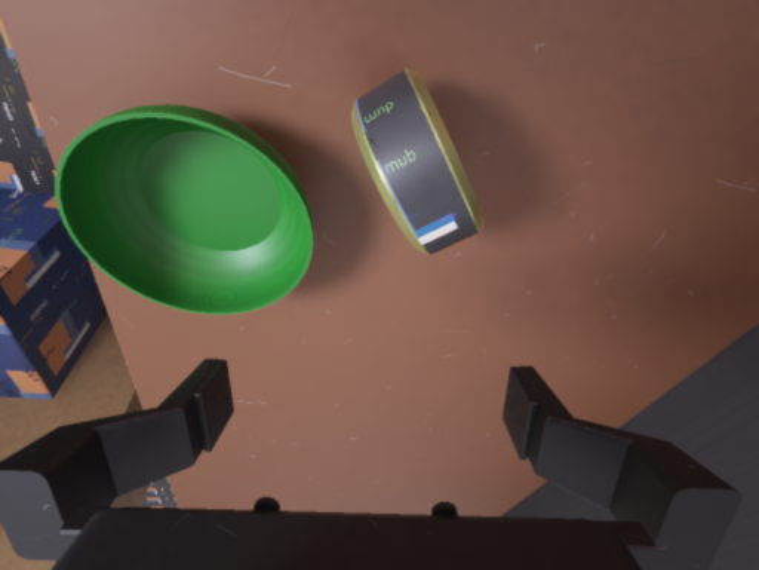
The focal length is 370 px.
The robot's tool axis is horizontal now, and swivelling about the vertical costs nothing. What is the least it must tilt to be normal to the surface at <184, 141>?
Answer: 90 degrees.
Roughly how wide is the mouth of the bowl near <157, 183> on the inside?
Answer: 0.12 m.
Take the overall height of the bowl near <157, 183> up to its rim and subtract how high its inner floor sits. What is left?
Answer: 0.04 m.
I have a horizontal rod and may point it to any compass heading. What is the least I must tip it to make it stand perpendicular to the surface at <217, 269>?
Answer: 43 degrees.
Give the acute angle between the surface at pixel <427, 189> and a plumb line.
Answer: 76 degrees.
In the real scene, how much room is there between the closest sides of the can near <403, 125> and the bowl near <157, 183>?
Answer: 0.04 m.
